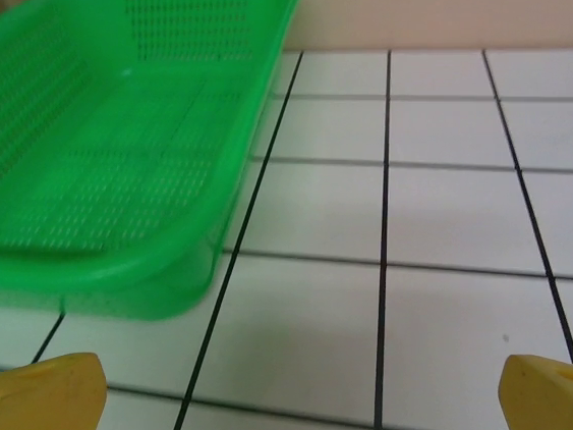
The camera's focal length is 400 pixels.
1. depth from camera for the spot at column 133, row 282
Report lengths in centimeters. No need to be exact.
17 centimeters
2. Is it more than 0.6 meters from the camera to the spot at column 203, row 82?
nope
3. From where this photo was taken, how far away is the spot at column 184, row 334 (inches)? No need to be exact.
9 inches
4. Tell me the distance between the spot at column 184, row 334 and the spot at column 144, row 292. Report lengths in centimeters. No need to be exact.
4 centimeters
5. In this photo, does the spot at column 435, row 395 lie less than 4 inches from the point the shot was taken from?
nope
